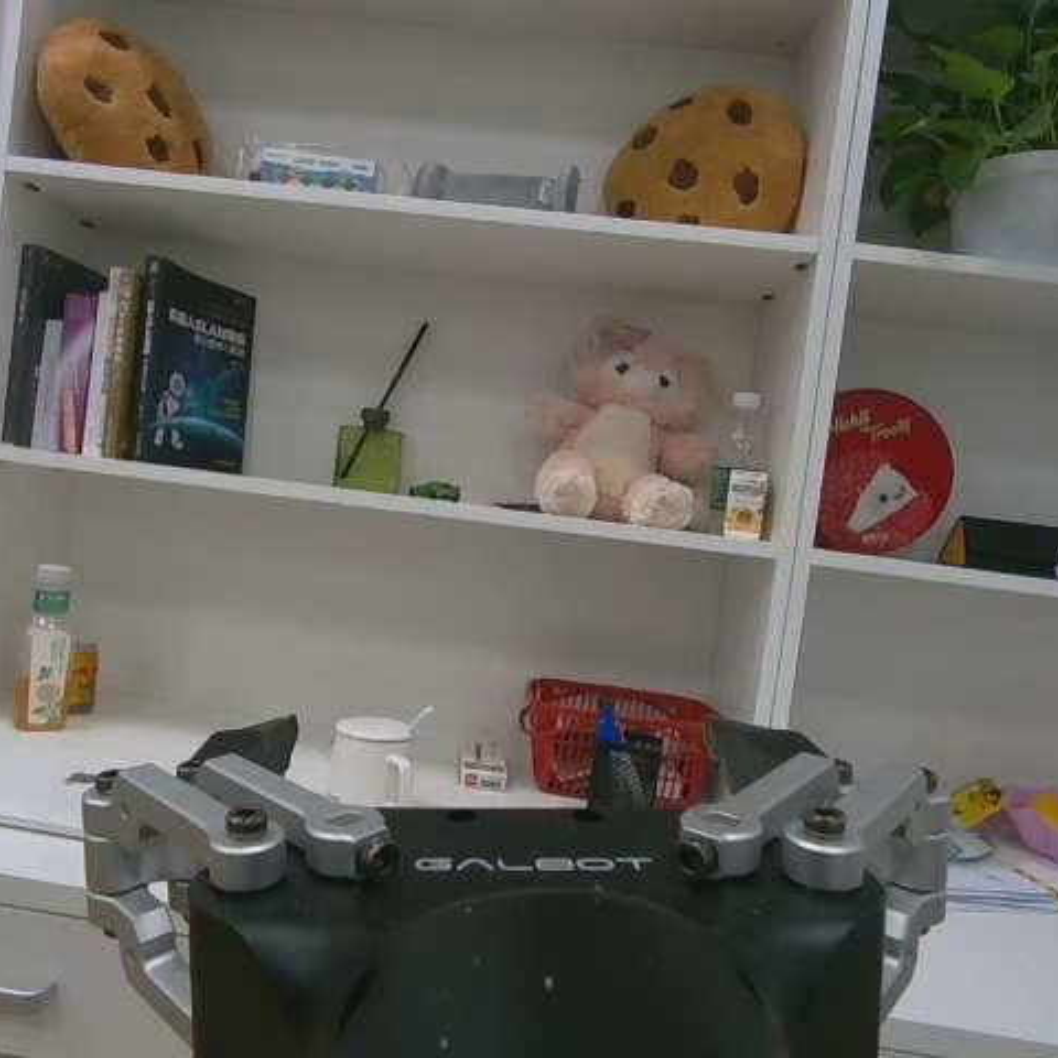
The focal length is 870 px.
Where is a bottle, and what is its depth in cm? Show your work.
Position in the image: (38, 710)
Opposite edges: (38, 729), (50, 564)
Apparent size = √((50 - 38)² + (729 - 564)²) = 165 px
Actual size ≈ 20.1 cm
Depth = focal length · actual size / apparent size = 870 · 20.1 / 165 = 106.0 cm
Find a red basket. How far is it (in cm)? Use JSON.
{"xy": [556, 717], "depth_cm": 103.6}
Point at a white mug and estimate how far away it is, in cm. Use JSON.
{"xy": [371, 770], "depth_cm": 87.7}
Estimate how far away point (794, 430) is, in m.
0.968
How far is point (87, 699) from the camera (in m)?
1.140
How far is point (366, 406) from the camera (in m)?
1.231
